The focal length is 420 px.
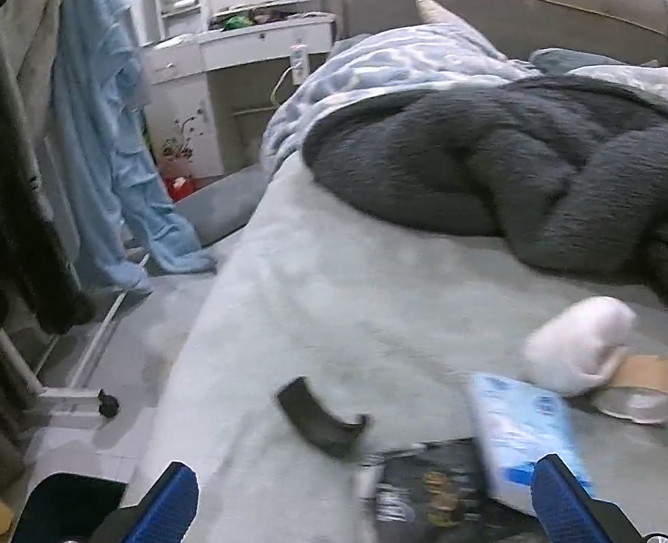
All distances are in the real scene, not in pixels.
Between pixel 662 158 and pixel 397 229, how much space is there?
24.1 centimetres

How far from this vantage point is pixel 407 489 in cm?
15.6

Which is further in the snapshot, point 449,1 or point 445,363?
point 449,1

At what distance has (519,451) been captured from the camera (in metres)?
0.14

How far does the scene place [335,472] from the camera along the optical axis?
0.19 m

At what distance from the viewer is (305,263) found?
354 millimetres

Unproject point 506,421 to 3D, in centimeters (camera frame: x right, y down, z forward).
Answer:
(7.6, 6.4, 16.3)

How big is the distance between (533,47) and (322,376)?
5.520ft

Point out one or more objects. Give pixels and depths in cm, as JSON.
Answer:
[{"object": "grey-green bed", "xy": [330, 324], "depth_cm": 28.1}, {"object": "dark fuzzy blanket", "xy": [635, 182], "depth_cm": 24.0}, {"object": "white wad", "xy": [578, 345], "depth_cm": 17.5}, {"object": "light blue robe", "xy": [100, 87], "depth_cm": 83.9}, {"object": "tape roll", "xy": [642, 389], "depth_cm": 16.7}, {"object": "dark flat packet", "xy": [439, 504], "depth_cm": 14.8}]

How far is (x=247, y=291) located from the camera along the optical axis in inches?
13.37

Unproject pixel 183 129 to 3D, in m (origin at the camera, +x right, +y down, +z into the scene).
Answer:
(-0.602, -0.586, 1.533)

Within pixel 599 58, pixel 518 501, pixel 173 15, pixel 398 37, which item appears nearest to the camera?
pixel 518 501

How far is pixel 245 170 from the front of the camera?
160.7cm

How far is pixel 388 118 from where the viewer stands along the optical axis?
41.7cm

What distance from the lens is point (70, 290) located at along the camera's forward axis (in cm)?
56.3

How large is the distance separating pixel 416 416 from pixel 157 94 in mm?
1637

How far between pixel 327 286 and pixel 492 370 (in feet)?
0.46

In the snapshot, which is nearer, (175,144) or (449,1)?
(449,1)
